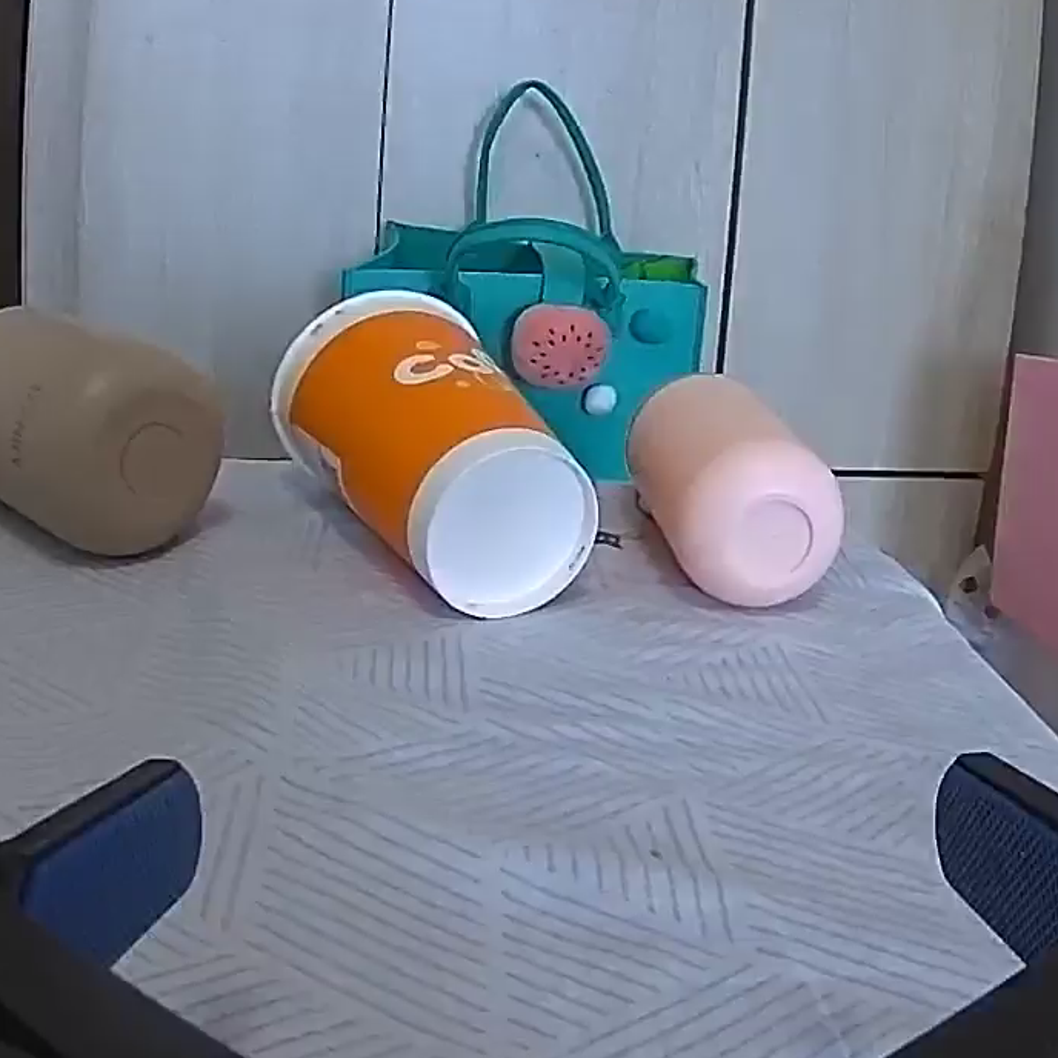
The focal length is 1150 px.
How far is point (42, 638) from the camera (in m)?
0.307
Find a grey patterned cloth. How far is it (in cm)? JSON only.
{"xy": [631, 829], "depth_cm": 25.1}
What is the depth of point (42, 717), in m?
0.266
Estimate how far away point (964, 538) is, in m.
1.294
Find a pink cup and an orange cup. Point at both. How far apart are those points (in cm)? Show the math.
Pink cup: pixel (743, 502), depth ≈ 36.4 cm
Orange cup: pixel (392, 399), depth ≈ 37.5 cm
Difference across the image ≈ 11.9 cm
Depth difference = 37.5 − 36.4 = 1.1 cm
Total distance = √(difference across the image² + depth difference²) = √(11.9² + 1.1²) = 12.0 cm
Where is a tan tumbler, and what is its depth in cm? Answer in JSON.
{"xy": [93, 432], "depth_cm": 34.3}
